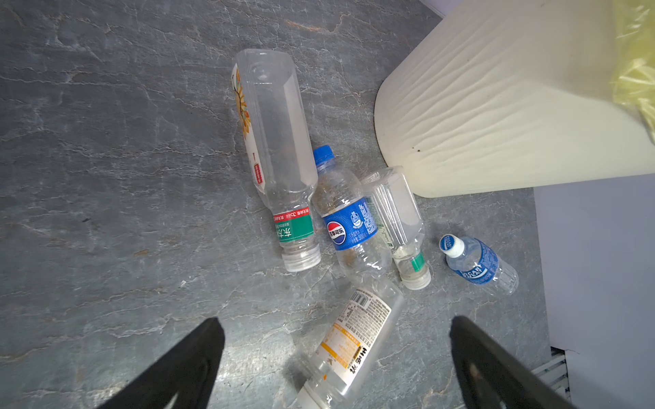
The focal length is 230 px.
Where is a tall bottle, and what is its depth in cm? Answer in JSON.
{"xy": [264, 81], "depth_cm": 21.9}
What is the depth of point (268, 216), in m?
0.268
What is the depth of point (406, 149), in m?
0.320
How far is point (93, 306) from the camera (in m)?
0.190
